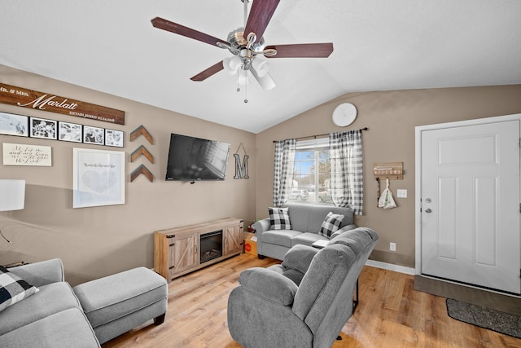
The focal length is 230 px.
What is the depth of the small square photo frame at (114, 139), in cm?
290.0
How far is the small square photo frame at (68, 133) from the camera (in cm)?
255.0
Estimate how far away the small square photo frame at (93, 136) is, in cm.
272.7
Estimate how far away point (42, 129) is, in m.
2.38
